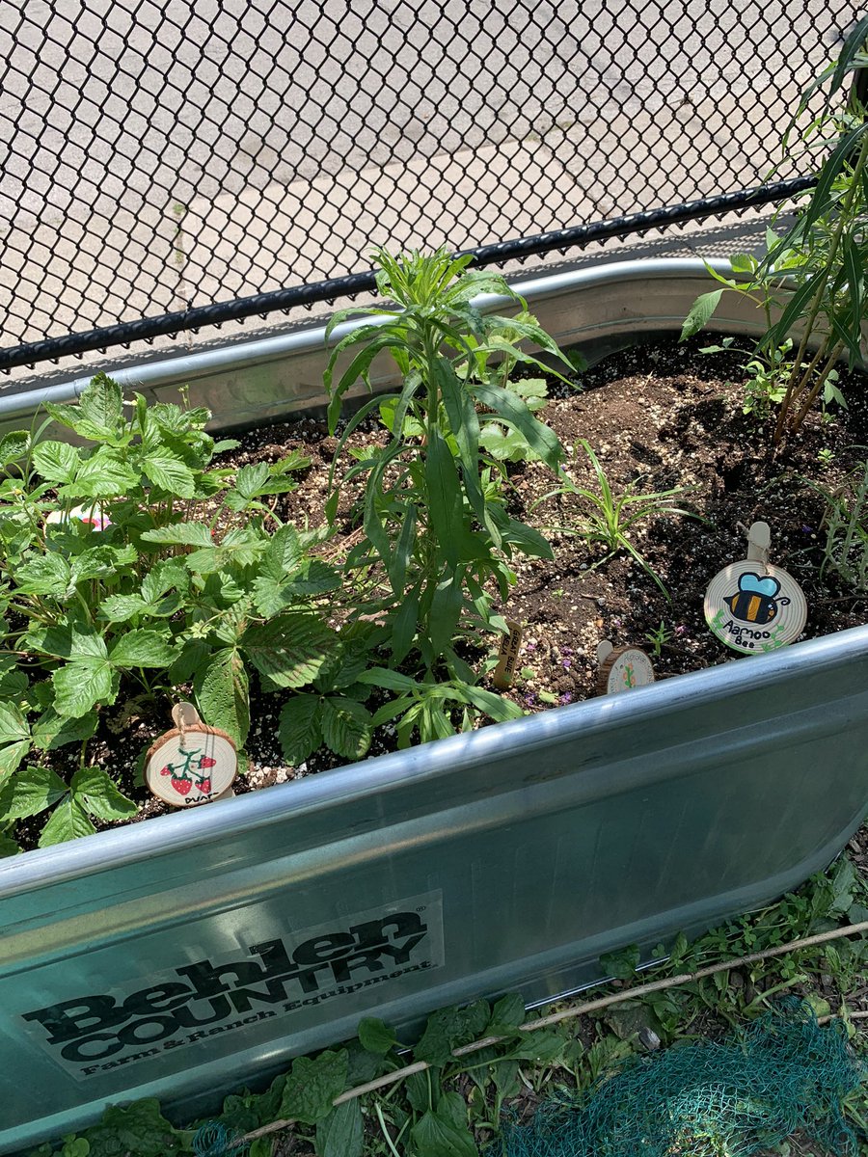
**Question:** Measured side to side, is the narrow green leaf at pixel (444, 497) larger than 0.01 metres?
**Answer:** Yes

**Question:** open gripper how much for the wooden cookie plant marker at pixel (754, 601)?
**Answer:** 0.10 metres

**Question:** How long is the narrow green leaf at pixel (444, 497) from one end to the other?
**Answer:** 0.11 metres

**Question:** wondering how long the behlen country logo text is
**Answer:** 0.36 metres

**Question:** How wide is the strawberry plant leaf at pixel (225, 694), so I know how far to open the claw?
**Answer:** 0.05 metres

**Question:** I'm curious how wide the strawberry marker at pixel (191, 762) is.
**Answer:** 0.08 metres

